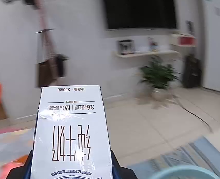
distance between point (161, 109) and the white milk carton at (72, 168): 1.85 meters
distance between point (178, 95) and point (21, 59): 2.02 meters
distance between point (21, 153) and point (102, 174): 0.30 meters
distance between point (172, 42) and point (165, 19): 0.32 meters
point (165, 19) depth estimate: 1.87 meters
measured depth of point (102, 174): 0.09 meters
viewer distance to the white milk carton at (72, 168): 0.09 meters
